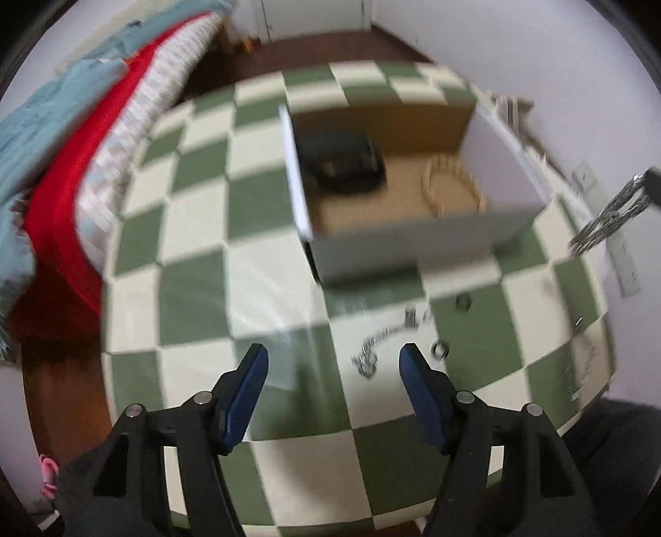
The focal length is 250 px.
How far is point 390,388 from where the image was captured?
0.163 metres

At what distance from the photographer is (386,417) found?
156 millimetres

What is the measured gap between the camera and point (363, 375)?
0.547ft

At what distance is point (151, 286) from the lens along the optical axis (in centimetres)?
19.5

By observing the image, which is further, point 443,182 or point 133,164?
point 133,164

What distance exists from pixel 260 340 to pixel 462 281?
0.163m

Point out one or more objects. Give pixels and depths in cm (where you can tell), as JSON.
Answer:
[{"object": "dark pouch", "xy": [343, 163], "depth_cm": 17.9}, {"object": "silver chain", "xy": [367, 362]}, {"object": "clear plastic bag", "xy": [265, 298]}, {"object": "beaded gold ring-shaped bracelet", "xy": [452, 186]}, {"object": "open white cardboard box", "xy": [397, 248], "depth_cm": 15.5}, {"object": "green-and-cream checked table", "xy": [198, 289], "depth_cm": 19.2}]

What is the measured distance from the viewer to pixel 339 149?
0.544ft

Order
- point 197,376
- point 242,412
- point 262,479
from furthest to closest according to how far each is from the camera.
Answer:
point 197,376 > point 262,479 > point 242,412

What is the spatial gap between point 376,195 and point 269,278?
0.377ft

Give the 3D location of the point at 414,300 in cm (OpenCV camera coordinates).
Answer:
(6.1, 1.5, 18.2)

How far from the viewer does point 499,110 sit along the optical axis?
1.671 ft

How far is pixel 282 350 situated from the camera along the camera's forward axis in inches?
6.87

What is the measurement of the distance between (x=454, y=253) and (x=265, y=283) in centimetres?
15.2

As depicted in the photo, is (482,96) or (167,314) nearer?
(167,314)

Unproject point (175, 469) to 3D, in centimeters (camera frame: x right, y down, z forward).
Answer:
(-13.5, 16.3, 14.0)

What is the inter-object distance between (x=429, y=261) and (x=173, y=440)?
0.198m

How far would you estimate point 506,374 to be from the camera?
0.158 metres
